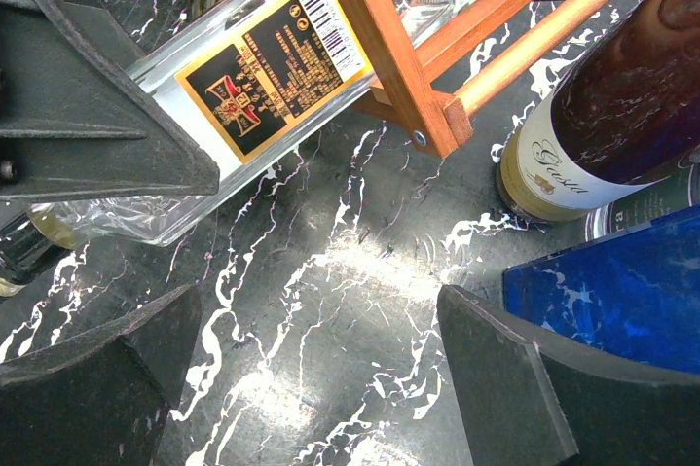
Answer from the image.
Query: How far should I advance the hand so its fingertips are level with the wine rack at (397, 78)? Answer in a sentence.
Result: To be level with the wine rack at (397, 78), the gripper must still advance 6.1 centimeters.
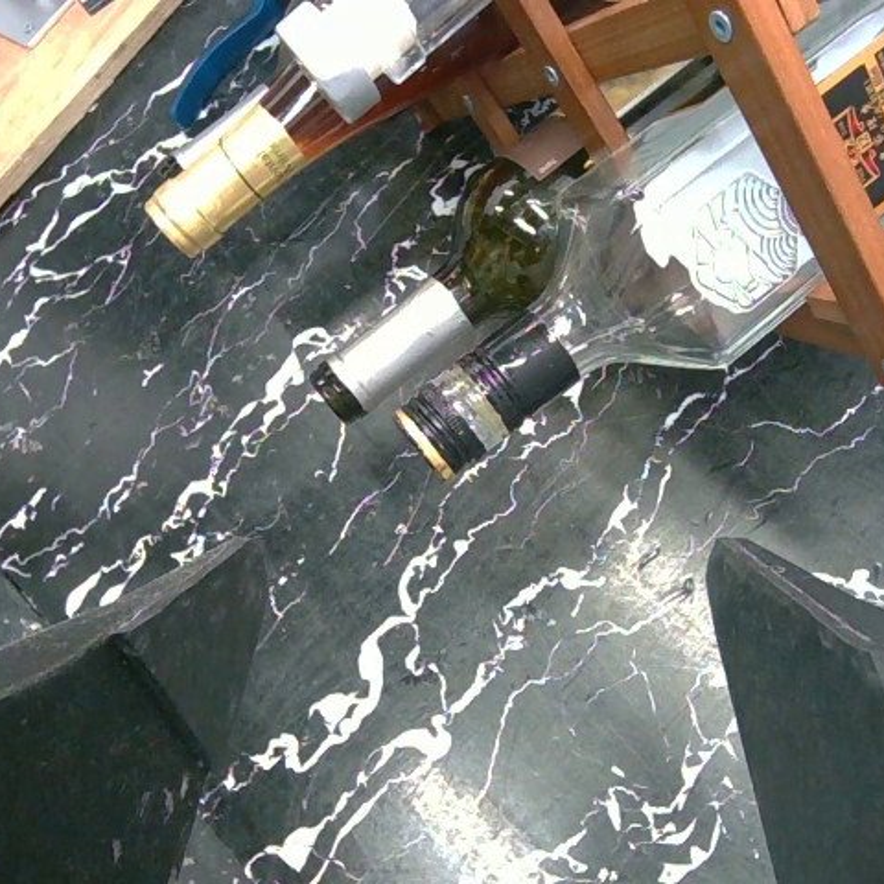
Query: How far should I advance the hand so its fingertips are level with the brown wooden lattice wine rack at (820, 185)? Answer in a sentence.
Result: To be level with the brown wooden lattice wine rack at (820, 185), the gripper must still advance 9.4 centimeters.
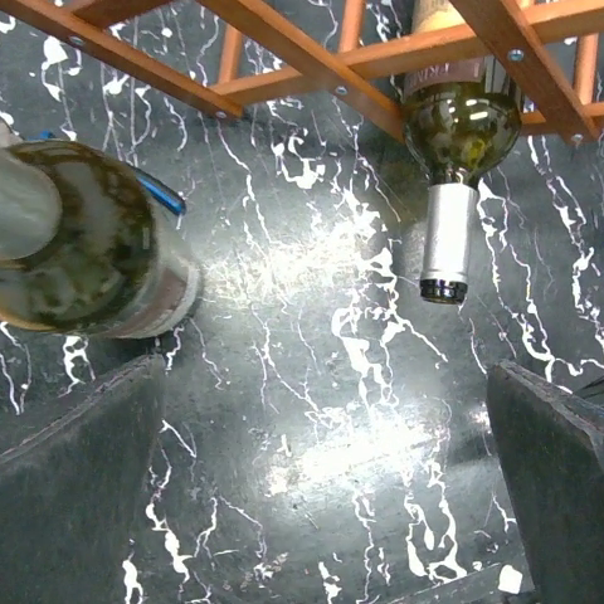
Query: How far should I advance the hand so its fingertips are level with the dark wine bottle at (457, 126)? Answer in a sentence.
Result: To be level with the dark wine bottle at (457, 126), the gripper must still advance 20.0 centimeters.
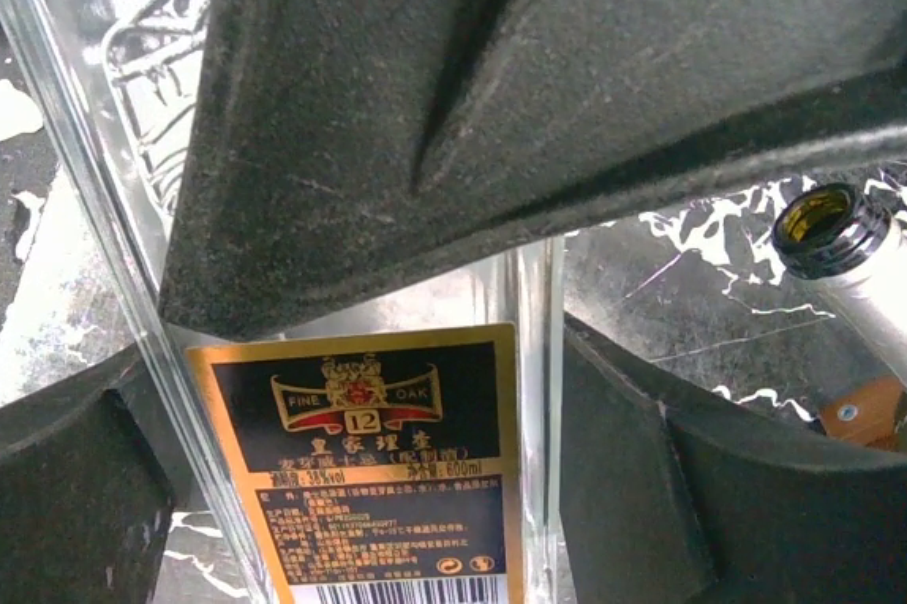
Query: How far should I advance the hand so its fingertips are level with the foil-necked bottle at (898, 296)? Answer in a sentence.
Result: To be level with the foil-necked bottle at (898, 296), the gripper must still advance 2.1 centimeters.
